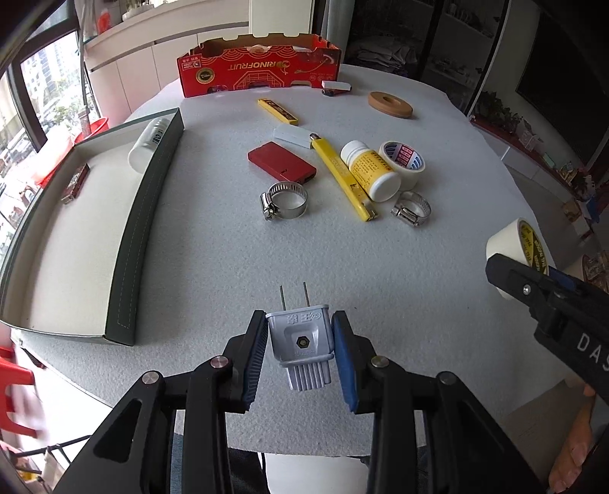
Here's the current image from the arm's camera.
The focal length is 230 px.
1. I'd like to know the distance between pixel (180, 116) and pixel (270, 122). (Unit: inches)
4.8 inches
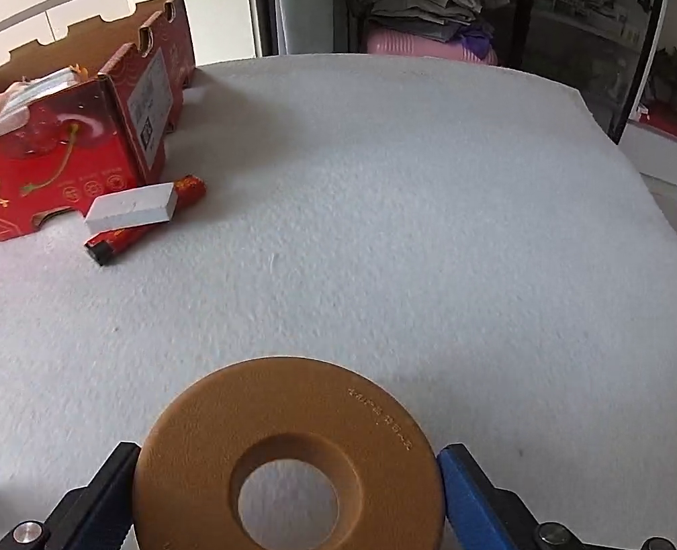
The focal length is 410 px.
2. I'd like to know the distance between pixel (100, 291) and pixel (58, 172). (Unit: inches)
3.1 inches
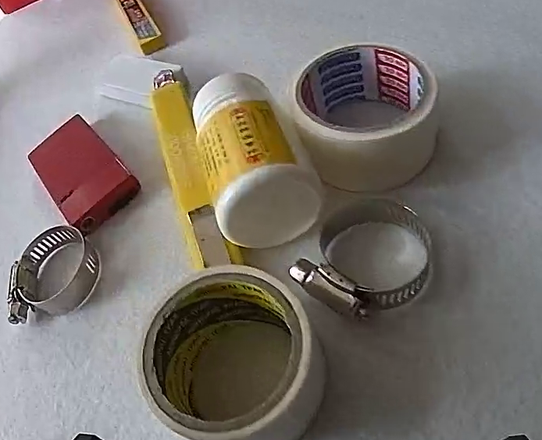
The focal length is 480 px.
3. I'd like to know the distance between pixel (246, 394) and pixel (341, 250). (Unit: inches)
2.2 inches
